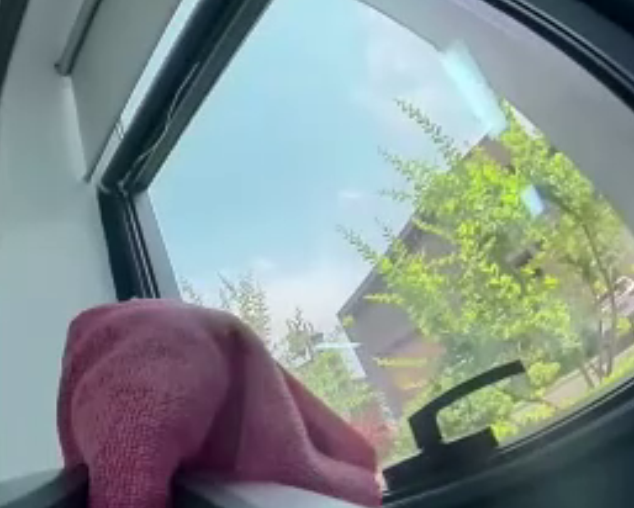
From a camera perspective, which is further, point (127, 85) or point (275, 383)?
point (127, 85)

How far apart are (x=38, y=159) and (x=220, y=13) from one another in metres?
0.530

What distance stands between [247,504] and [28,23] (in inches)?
58.00

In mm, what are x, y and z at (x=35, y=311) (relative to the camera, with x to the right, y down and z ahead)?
(-436, 90, 471)

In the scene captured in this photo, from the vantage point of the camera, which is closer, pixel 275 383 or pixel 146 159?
pixel 275 383

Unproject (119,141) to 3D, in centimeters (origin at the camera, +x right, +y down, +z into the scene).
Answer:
(-41.2, -26.2, 73.2)

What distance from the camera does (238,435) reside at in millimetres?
103

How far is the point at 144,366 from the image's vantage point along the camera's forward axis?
0.096 metres

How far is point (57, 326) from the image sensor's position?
48.8 cm

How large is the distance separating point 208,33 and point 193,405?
720 mm

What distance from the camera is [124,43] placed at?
76.4 centimetres

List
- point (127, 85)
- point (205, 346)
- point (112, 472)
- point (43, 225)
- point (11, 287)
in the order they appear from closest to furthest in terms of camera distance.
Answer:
point (112, 472) < point (205, 346) < point (11, 287) < point (43, 225) < point (127, 85)

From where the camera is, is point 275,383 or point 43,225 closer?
point 275,383

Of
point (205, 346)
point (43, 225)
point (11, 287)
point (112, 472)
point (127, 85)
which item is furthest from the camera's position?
point (127, 85)

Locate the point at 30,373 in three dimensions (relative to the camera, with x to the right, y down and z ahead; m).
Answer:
(-0.393, 0.174, 0.404)

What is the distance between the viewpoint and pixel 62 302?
0.524 metres

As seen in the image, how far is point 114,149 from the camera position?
0.739m

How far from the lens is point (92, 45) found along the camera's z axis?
0.949 m

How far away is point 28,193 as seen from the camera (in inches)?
24.01

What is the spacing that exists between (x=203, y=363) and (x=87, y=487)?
0.050 meters

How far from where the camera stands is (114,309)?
109mm

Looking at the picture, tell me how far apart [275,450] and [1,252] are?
0.639 m

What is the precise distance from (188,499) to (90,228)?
0.753 meters
